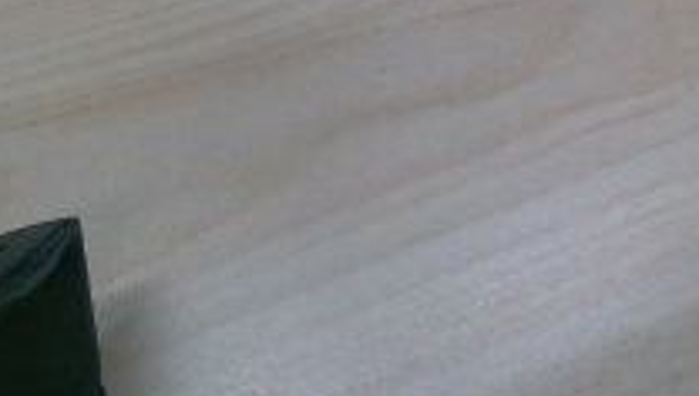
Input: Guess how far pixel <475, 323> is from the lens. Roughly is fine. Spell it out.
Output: eleven centimetres
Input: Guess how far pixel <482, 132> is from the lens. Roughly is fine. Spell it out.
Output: thirteen centimetres
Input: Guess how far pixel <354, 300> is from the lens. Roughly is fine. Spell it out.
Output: eleven centimetres
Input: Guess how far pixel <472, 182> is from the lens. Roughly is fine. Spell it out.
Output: twelve centimetres
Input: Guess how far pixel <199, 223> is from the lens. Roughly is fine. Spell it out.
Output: twelve centimetres
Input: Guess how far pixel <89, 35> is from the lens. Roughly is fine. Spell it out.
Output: fourteen centimetres
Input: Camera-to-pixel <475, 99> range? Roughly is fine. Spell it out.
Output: thirteen centimetres
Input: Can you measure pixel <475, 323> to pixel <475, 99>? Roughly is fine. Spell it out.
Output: four centimetres
